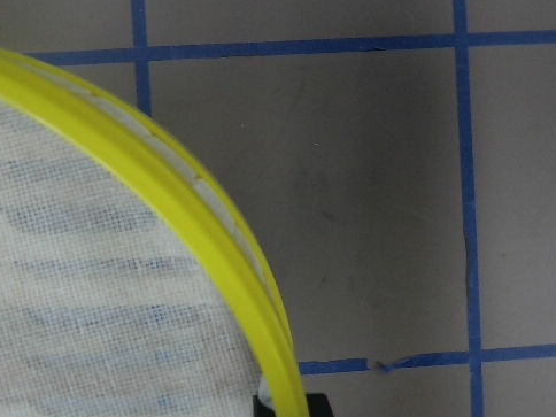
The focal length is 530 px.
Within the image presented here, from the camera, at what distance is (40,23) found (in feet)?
1.232

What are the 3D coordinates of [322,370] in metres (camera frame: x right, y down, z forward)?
(0.033, 0.122, 0.398)

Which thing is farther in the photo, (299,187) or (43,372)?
(299,187)

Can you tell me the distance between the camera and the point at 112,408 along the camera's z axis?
0.154 m

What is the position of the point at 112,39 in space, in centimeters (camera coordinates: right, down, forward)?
(-11.9, -12.1, 38.0)

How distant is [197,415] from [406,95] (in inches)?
12.20

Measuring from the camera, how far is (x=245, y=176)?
0.391m

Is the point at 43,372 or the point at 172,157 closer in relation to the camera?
the point at 172,157

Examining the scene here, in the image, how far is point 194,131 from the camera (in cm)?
38.7

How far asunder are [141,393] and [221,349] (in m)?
0.028

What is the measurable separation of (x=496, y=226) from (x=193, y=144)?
0.774 ft

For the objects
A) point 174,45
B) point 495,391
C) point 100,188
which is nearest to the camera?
point 100,188

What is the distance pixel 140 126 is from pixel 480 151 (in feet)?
1.109

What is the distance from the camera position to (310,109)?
0.394 meters

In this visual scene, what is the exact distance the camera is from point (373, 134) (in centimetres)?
39.9

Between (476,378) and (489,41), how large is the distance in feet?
0.834

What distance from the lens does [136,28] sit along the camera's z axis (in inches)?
15.03

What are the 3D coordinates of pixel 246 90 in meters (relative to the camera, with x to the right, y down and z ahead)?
(-0.023, -0.086, 0.390)

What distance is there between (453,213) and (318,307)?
12.3cm

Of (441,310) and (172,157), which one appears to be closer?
(172,157)

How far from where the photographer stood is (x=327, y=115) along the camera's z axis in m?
0.396

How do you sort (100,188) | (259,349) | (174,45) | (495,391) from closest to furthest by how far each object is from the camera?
1. (259,349)
2. (100,188)
3. (174,45)
4. (495,391)

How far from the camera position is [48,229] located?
14.6cm
